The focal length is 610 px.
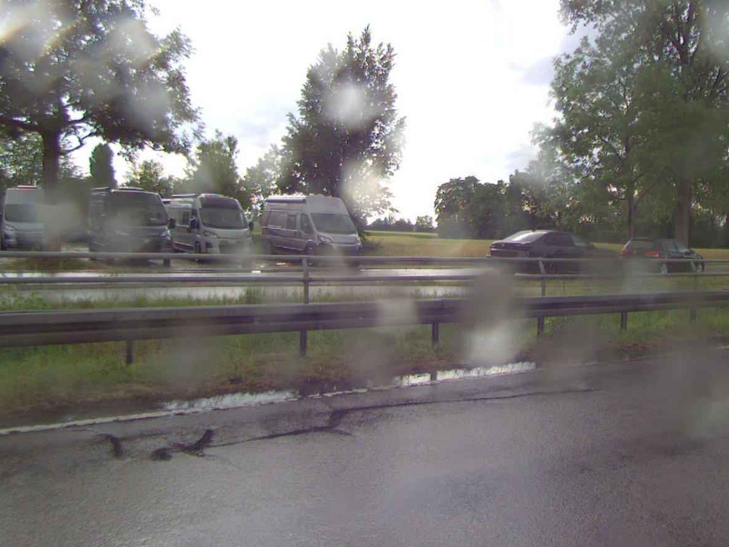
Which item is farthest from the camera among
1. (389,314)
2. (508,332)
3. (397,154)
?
(397,154)

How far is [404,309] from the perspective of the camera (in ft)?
26.0

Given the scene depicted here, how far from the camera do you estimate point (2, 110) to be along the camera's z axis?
59.4ft

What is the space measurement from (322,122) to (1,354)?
30424 mm

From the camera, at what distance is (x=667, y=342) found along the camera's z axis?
32.6ft

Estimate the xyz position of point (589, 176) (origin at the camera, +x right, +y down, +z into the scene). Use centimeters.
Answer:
(1197, -493, 3154)

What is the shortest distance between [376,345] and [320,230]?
15.1 meters

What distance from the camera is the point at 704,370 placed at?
7163mm

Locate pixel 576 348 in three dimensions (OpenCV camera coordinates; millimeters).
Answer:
(2995, 1016, 8504)

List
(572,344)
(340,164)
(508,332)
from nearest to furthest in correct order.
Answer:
1. (572,344)
2. (508,332)
3. (340,164)

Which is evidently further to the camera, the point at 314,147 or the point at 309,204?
the point at 314,147

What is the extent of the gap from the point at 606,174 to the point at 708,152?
6.07 metres

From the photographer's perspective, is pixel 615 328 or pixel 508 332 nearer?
pixel 508 332

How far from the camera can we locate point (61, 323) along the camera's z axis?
20.0 ft

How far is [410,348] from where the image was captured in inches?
315

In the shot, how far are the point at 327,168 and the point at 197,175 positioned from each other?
7.33 m

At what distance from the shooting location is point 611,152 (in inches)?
1316

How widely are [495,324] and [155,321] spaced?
19.0 feet

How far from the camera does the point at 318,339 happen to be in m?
8.30

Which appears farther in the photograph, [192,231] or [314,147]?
[314,147]

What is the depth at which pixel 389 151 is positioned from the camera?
3578 cm

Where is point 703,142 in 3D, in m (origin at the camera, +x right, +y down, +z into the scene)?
(21.38, -7.92, 36.99)

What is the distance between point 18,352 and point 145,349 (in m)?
1.33
